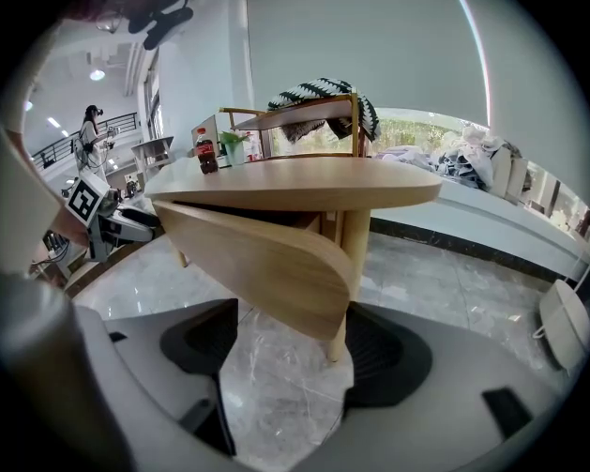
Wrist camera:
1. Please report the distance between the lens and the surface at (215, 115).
~102.7 centimetres
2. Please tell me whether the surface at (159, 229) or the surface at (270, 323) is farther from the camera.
The surface at (159, 229)
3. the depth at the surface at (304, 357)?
~34.1 centimetres
